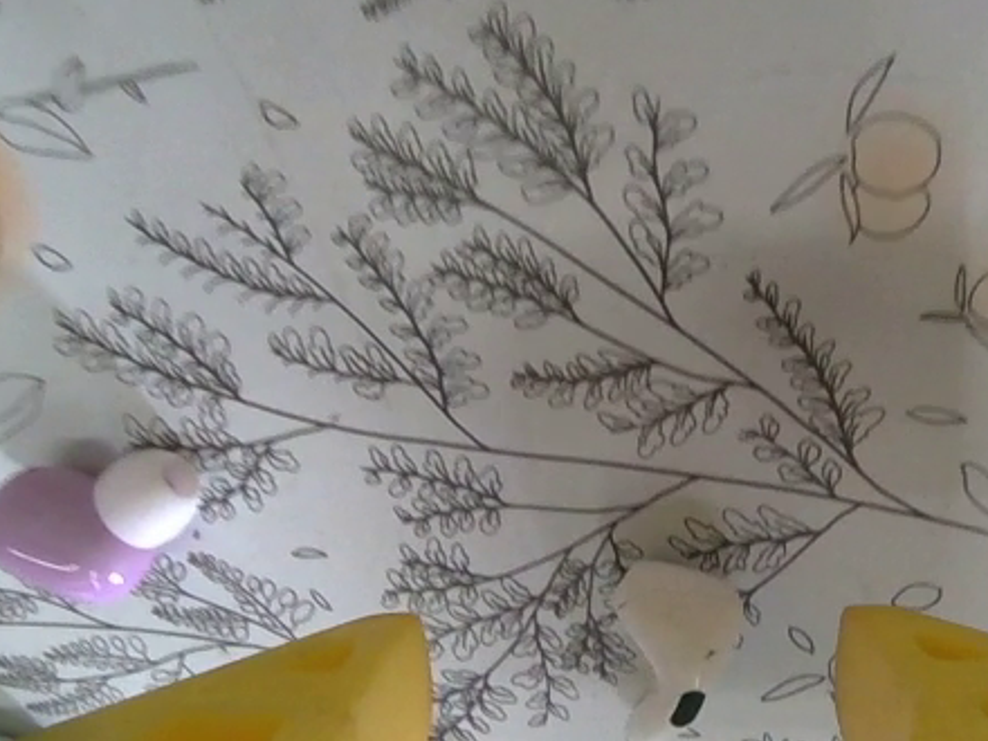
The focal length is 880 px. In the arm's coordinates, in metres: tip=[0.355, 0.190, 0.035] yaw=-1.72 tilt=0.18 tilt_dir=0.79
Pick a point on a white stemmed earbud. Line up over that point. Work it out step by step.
White stemmed earbud: at (679, 611)
Spot straight below the gripper: (656, 535)
Error right in the image ≈ 0.003 m
Error up in the image ≈ -0.007 m
Image right, in the arm's axes = (cos(yaw), sin(yaw)) = (cos(-1.72), sin(-1.72)) = (-0.149, -0.989)
Image up, in the arm's axes = (-sin(yaw), cos(yaw)) = (0.989, -0.149)
Move = error right * image right + error up * image up = 0.003 * (-0.149, -0.989) + (-0.007) * (0.989, -0.149) = (-0.007, -0.002) m
Goal = tip + move = (0.355, 0.190) + (-0.007, -0.002) = (0.348, 0.188) m
Distance to move = sqrt((-0.007)^2 + (-0.002)^2) = 0.007 m
Lined up already (within 0.02 m)? 0.007 < 0.02, so yes
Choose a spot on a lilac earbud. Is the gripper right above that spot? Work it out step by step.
Lilac earbud: at (75, 533)
Spot straight below the gripper: (656, 535)
Error right in the image ≈ -0.072 m
Error up in the image ≈ 0.003 m
Image right, in the arm's axes = (cos(yaw), sin(yaw)) = (cos(-1.72), sin(-1.72)) = (-0.149, -0.989)
Image up, in the arm's axes = (-sin(yaw), cos(yaw)) = (0.989, -0.149)
Move = error right * image right + error up * image up = -0.072 * (-0.149, -0.989) + 0.003 * (0.989, -0.149) = (0.014, 0.071) m
Goal = tip + move = (0.355, 0.190) + (0.014, 0.071) = (0.369, 0.261) m
Distance to move = sqrt(0.014^2 + 0.071^2) = 0.072 m
Lined up (within 0.02 m)? 0.072 >= 0.02, so no
